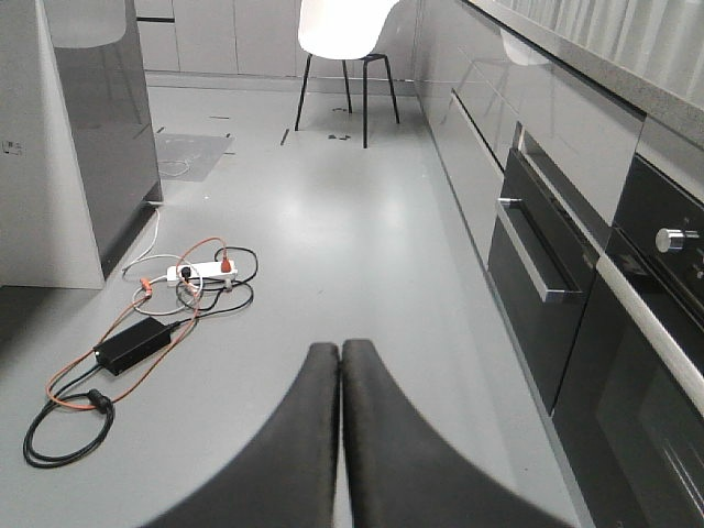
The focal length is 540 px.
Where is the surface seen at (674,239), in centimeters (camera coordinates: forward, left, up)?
(72.7, -44.7, 0.3)

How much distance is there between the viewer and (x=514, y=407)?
1.335 meters

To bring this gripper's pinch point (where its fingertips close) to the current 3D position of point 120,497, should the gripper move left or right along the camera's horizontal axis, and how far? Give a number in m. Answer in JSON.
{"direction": "left", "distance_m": 0.445}

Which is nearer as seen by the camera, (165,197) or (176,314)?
(176,314)

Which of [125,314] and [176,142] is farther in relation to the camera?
[176,142]

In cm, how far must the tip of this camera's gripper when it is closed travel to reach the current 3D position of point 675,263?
77.3

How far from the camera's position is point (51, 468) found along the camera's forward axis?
46.49 inches

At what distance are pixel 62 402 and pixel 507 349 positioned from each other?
116.1 centimetres

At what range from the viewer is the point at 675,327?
28.68 inches

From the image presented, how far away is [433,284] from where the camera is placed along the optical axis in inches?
72.07

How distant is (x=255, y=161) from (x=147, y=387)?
1.592 metres

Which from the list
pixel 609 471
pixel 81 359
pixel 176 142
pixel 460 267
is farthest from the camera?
pixel 176 142

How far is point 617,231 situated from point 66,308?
59.54 inches

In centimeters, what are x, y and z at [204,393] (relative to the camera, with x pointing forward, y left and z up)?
(138.4, 33.9, -38.5)

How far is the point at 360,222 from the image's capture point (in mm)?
2225

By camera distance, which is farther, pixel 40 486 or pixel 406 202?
pixel 406 202

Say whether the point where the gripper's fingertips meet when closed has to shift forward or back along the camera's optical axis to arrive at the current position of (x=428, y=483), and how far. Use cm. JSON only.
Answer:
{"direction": "back", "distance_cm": 5.1}

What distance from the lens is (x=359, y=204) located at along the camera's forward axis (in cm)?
238.1

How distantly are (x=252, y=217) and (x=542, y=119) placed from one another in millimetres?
1310

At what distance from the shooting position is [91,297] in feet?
5.665

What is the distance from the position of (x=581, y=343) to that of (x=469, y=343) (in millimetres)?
513

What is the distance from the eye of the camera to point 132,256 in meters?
1.970

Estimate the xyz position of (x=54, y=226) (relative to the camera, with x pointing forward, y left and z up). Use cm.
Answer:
(165.3, 85.5, 4.7)

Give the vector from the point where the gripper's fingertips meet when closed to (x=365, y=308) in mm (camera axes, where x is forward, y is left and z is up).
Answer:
(1592, -87, -182)

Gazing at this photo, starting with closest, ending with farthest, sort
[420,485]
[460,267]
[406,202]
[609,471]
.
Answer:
[420,485]
[609,471]
[460,267]
[406,202]

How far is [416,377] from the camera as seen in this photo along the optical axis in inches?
55.92

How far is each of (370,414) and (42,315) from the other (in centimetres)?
179.0
